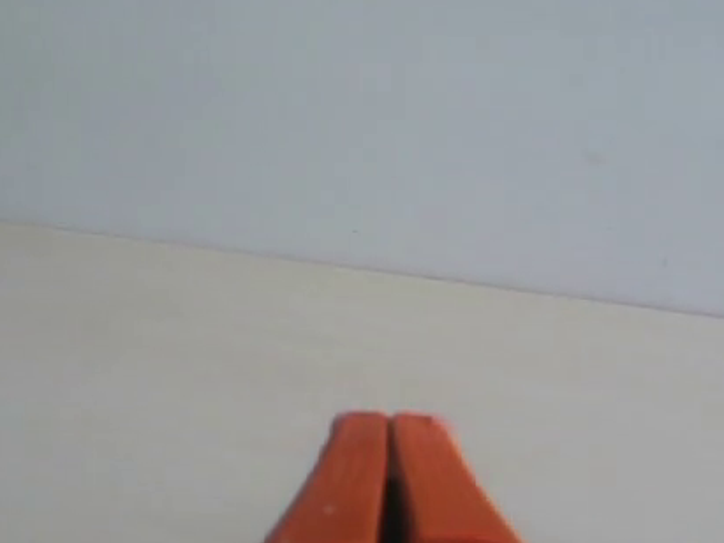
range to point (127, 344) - 59.7 cm
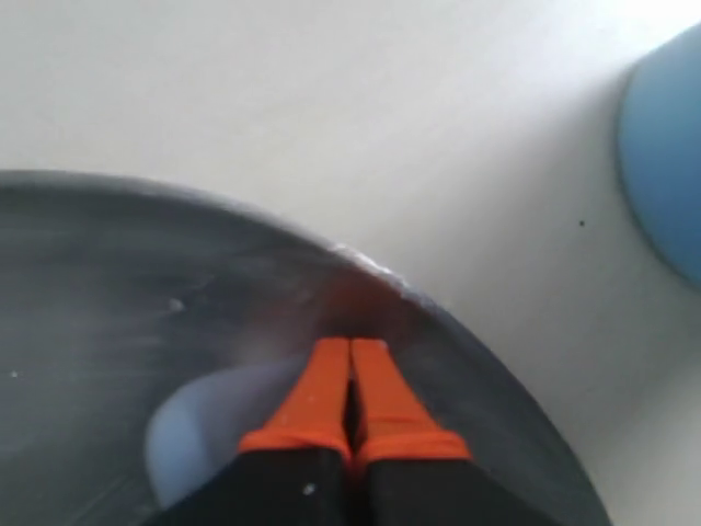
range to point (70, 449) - 11.0 cm
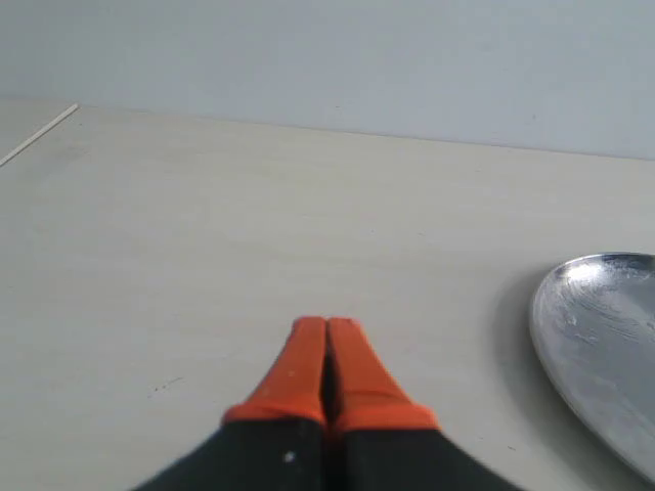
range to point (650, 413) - 31.7 cm
